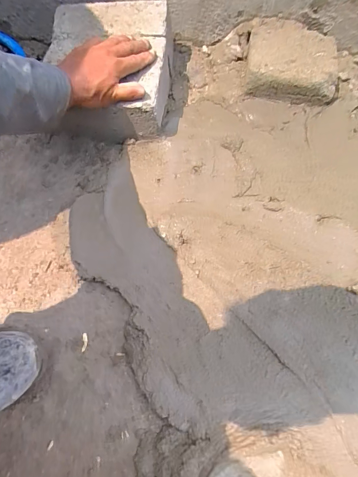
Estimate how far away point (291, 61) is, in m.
0.584
